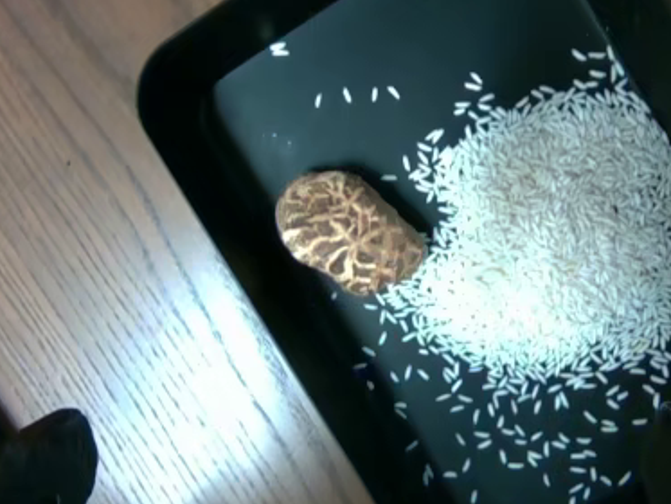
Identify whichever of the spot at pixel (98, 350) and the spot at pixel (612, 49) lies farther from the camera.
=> spot at pixel (98, 350)
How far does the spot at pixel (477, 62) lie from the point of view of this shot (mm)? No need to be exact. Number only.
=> 241
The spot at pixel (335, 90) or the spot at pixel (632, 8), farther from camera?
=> spot at pixel (335, 90)
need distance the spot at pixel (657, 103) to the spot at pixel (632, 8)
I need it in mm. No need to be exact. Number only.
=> 41
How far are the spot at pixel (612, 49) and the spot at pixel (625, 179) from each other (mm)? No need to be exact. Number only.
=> 54
